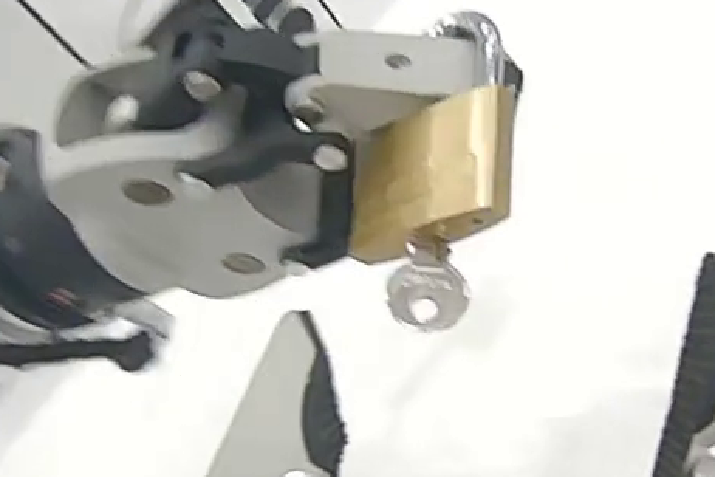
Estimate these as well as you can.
the move from the small brass padlock at column 441, row 175 to the silver key at column 424, row 290 in camera left/right, up/down, forward/back? Report lengths in inches. Positive means right and up and forward.
[0, -1, 1]

For grasp planning: is the width of the silver key more than 0.4 inches? Answer yes or no.
yes

